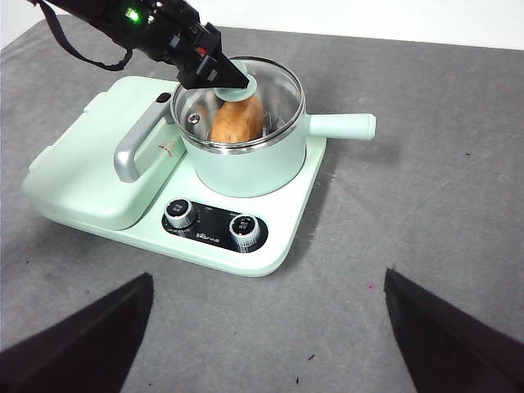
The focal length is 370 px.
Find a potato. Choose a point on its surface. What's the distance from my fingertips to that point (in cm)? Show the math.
Where the fingertips would meet: pixel (271, 283), depth ≈ 12.3 cm
Potato: pixel (238, 120), depth ≈ 43.0 cm
Forward = object depth - fingertip depth = 43.0 - 12.3 = 30.7 cm
Right of the fingertips ≈ -3.6 cm
Down from the fingertips ≈ -11.7 cm
Total distance = √(forward² + right² + down²) = √(30.7² + (-3.6)² + (-11.7)²) = 33.1 cm
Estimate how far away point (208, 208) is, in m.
0.453
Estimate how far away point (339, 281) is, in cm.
43.9
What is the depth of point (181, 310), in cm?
43.5
